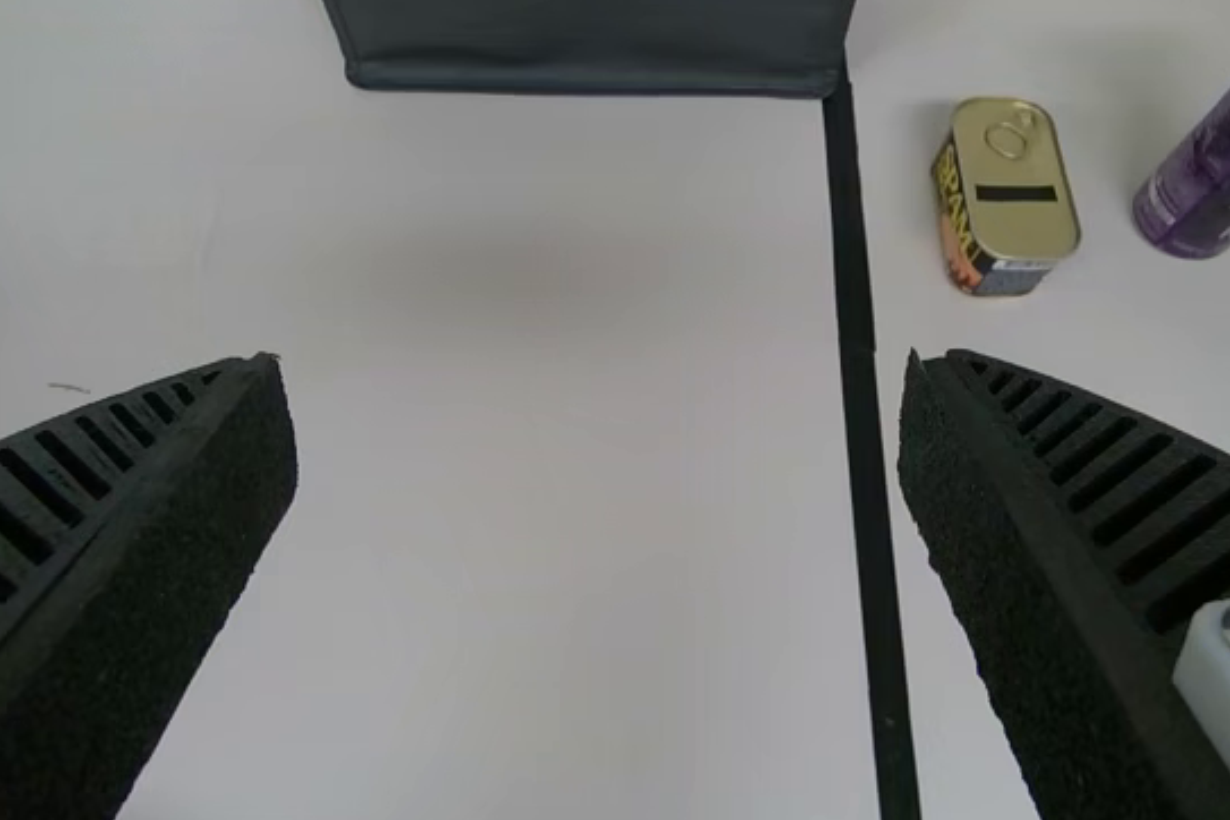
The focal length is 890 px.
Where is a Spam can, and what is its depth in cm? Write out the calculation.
Position in the image: (1004, 195)
Opposite edges: (993, 98), (1018, 294)
Apparent size = sqrt((1018 - 993)**2 + (294 - 98)**2) = 198 px
Actual size ~ 10.9 cm
Distance from the camera = focal length * actual size / apparent size = 890 * 10.9 / 198 = 49.0 cm
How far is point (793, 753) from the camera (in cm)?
39.3
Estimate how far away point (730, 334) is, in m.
0.479
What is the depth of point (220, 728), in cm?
39.4
